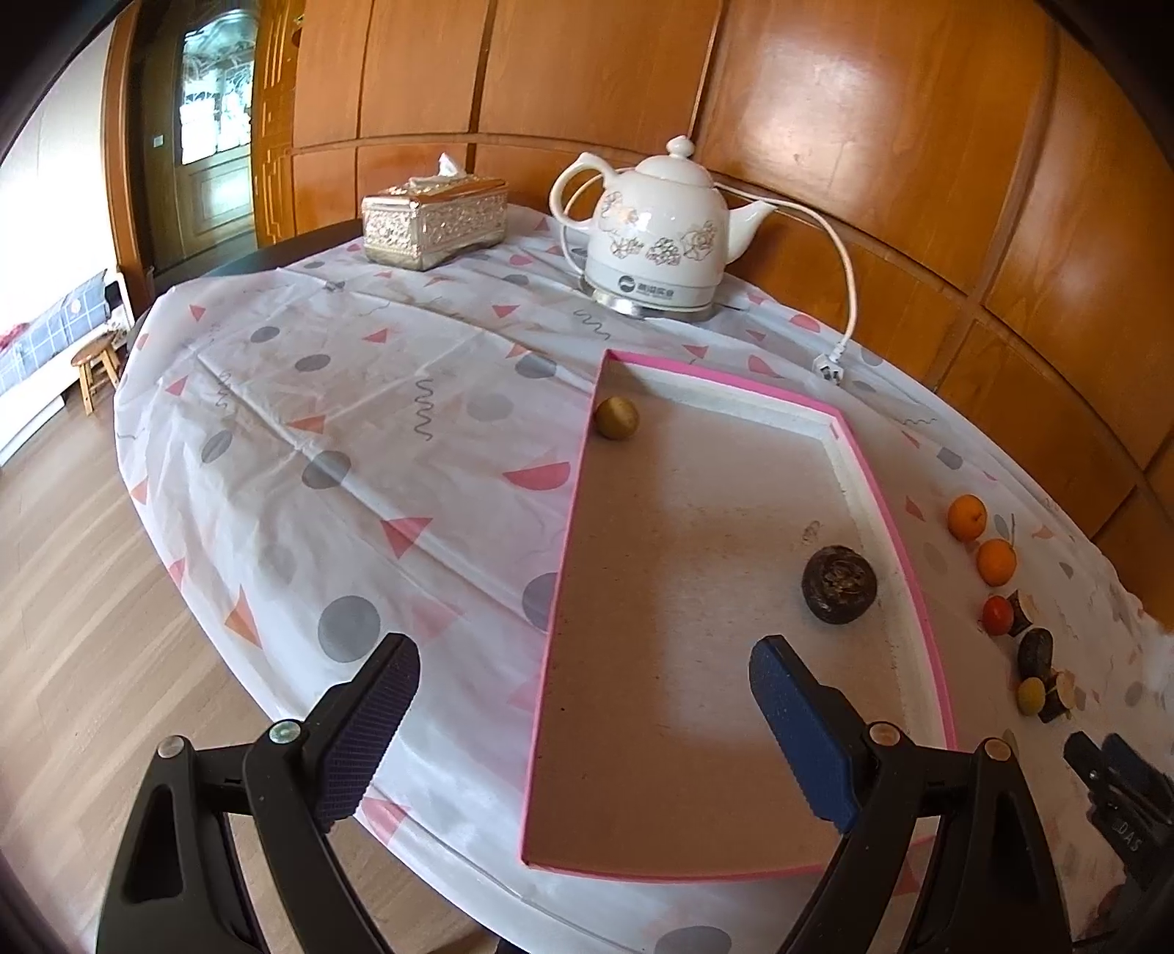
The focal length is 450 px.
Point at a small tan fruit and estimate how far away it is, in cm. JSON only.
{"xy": [617, 419], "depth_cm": 25.7}
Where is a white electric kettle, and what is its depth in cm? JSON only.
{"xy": [657, 235], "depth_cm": 35.9}
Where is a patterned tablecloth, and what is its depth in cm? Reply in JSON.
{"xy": [331, 441], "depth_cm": 23.9}
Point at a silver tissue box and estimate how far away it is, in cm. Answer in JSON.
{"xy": [434, 221], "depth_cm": 42.0}
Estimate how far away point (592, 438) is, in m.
0.27
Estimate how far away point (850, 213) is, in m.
0.36
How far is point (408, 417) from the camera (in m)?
0.26
